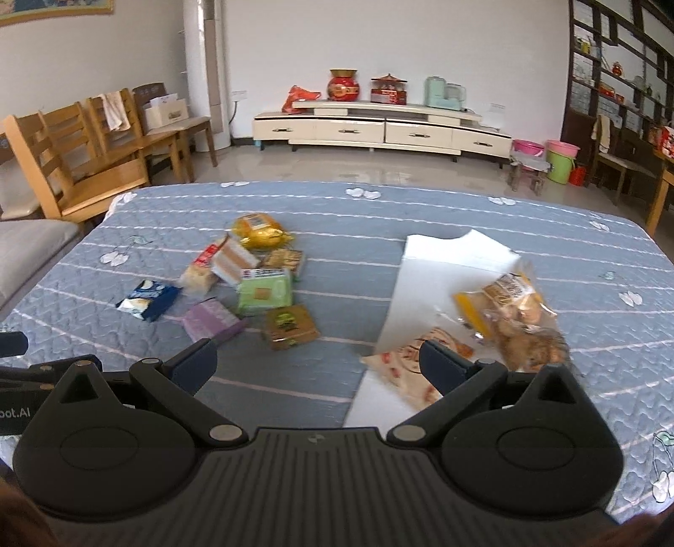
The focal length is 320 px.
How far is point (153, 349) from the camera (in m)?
0.264
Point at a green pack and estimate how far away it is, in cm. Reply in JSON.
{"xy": [264, 291], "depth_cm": 31.1}
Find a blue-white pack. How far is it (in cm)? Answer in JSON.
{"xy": [148, 300], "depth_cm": 29.5}
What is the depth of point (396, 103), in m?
2.475
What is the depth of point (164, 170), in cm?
231.1
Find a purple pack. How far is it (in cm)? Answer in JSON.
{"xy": [213, 322], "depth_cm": 27.9}
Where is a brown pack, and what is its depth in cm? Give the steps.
Location: (291, 327)
Edges: (263, 333), (313, 319)
Size in pixels = sqrt((313 - 263)^2 + (333 - 319)^2) = 52 px
True size: about 4.7 cm
Distance = focal length * true size / size in pixels = 320 * 4.7 / 52 = 28.9 cm
